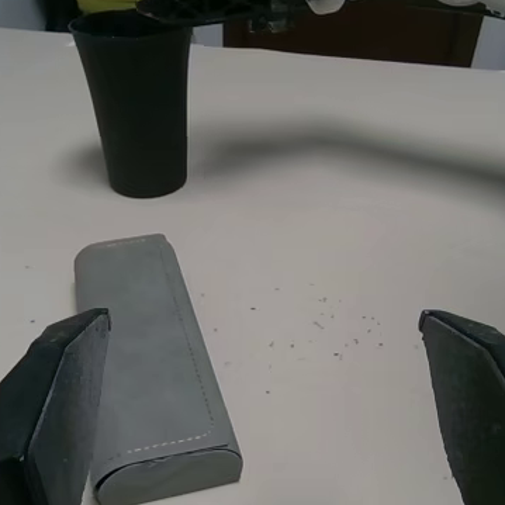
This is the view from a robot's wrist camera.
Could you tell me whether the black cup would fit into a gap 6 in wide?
Yes.
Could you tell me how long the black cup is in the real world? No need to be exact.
About 5 in.
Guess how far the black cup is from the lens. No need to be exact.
About 13 in.
